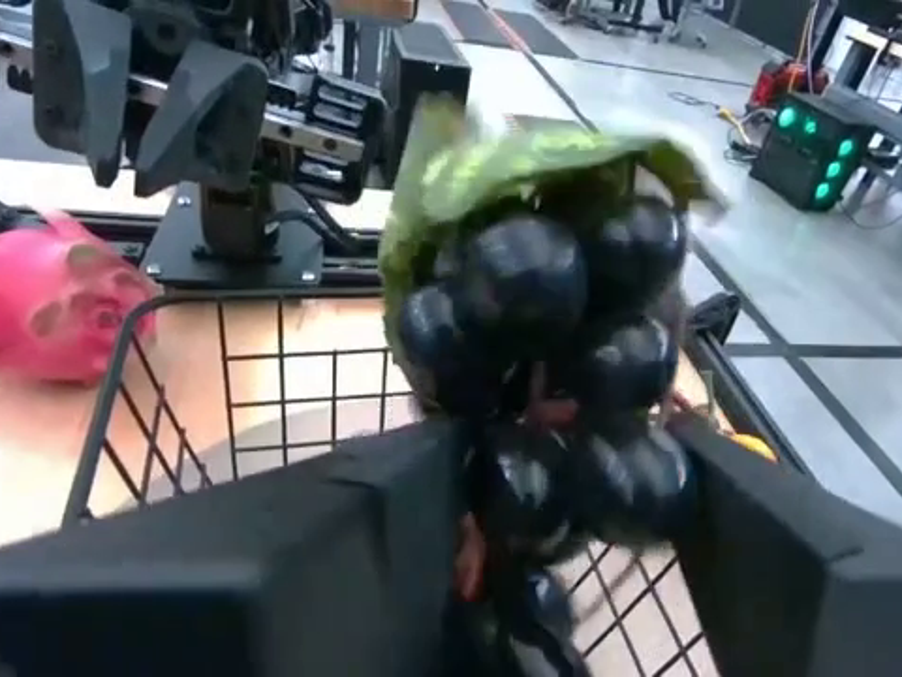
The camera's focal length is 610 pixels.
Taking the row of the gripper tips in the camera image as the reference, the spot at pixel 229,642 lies below it.
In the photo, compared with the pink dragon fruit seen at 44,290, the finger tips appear lower.
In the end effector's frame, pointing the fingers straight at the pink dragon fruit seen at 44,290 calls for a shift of 25.5 centimetres left and 3.3 centimetres down.
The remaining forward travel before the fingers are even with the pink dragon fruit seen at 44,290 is 20.8 centimetres.
